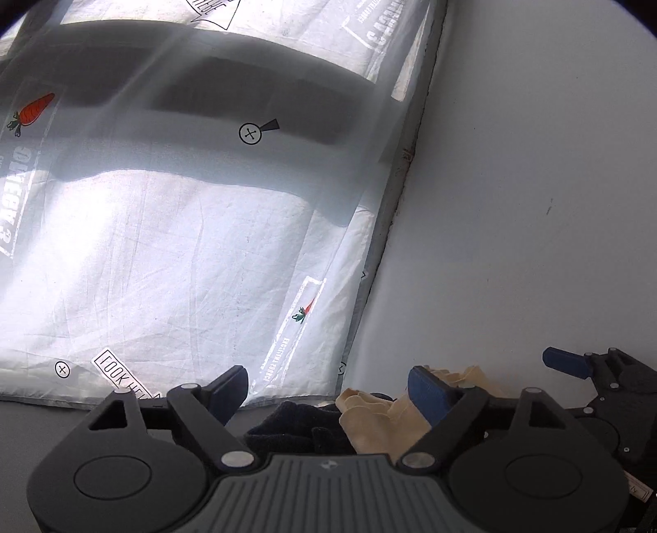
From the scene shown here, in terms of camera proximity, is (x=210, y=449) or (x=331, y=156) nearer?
(x=210, y=449)

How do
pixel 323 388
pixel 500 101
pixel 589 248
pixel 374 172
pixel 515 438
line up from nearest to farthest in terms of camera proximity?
pixel 515 438, pixel 589 248, pixel 500 101, pixel 374 172, pixel 323 388

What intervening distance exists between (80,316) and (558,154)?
0.636m

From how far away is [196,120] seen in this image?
285 millimetres

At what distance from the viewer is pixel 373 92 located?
34.7cm

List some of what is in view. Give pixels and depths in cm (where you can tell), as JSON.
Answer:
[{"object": "dark garment", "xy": [291, 426], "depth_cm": 23.3}, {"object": "beige cloth", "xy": [377, 422]}, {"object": "plain white wall", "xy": [534, 184], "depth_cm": 26.6}]

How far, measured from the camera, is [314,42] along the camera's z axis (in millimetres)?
295

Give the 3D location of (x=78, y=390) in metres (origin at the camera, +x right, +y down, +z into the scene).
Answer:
(-0.400, 0.147, 0.354)

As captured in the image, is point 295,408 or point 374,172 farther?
point 374,172

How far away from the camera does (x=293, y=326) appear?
1.475ft

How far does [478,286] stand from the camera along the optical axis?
13.37 inches

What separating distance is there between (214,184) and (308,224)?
0.136 meters

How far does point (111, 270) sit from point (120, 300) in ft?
0.154

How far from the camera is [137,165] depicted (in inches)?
11.00

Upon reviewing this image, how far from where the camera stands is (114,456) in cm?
5.1

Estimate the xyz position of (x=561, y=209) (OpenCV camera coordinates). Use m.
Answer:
(0.243, -0.093, 0.240)

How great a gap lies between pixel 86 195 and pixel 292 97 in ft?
0.914

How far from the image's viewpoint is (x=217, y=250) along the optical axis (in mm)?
379
